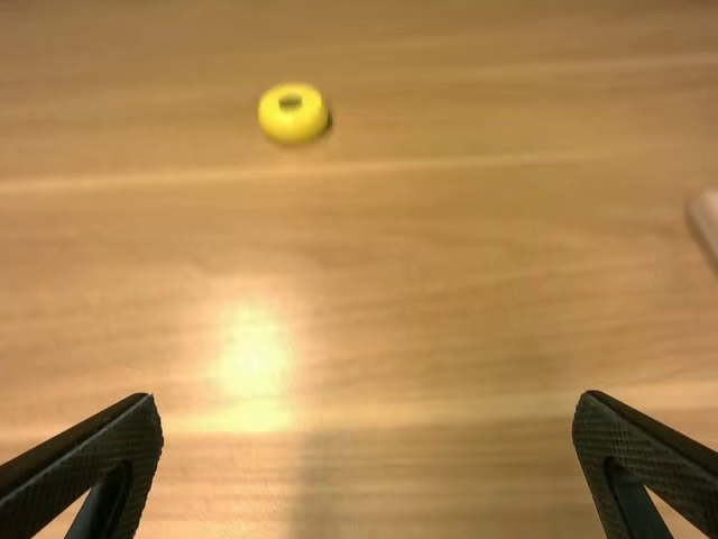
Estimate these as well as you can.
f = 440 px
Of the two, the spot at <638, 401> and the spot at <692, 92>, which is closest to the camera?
The spot at <638, 401>.
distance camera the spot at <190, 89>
350 mm.
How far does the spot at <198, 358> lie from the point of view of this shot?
210 mm.
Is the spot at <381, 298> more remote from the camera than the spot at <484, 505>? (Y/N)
Y.
